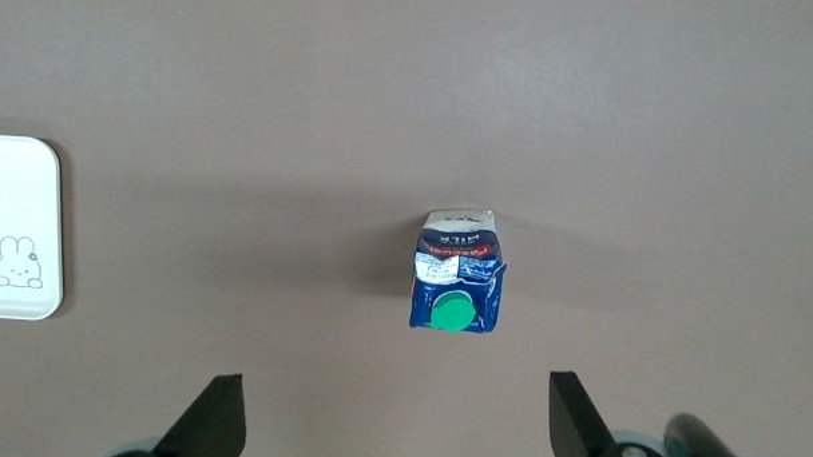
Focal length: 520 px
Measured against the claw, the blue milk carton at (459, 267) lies right.
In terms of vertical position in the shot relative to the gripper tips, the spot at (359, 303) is further up.
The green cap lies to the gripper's right.
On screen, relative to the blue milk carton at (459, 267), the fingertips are lower.
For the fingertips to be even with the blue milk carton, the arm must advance 0.23 meters.
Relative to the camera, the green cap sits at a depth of 0.40 meters.
